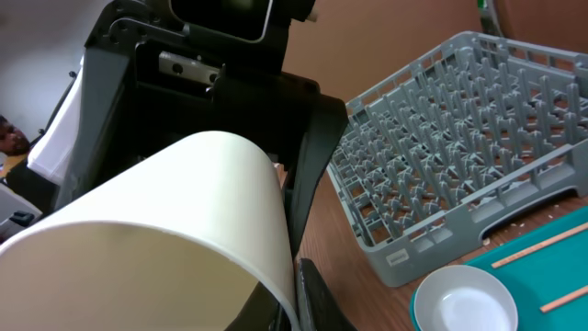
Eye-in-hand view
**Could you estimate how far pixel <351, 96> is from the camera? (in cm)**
Its depth is about 93.5 centimetres.

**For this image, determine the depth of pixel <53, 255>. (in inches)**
That's 2.9 inches.

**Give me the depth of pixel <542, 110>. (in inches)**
It's about 21.9 inches away.

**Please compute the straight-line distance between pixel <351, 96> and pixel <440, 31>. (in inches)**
I'd say 12.4 inches.

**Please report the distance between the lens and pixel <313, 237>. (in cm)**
The camera is 69.1 centimetres from pixel <313, 237>.

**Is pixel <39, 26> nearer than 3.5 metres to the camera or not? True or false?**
True

